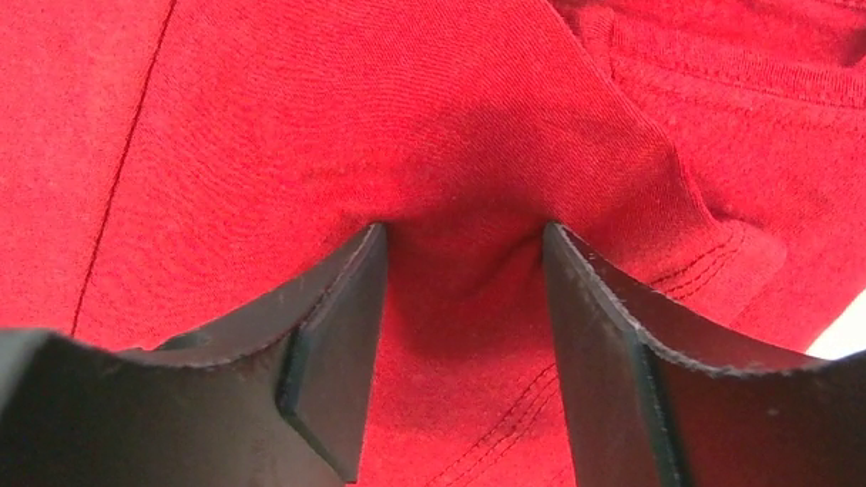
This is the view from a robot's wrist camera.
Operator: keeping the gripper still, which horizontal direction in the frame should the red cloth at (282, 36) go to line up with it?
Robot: right
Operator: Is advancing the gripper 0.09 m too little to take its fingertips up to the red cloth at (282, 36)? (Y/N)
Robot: N
